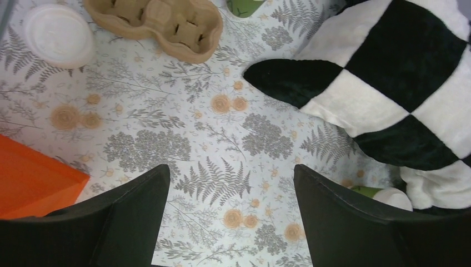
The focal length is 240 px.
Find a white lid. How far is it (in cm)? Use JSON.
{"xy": [58, 31], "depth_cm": 37.2}
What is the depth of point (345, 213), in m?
0.081
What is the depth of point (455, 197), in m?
0.503
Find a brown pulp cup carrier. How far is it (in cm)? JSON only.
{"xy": [182, 22], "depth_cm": 43.4}
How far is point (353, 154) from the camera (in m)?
0.586
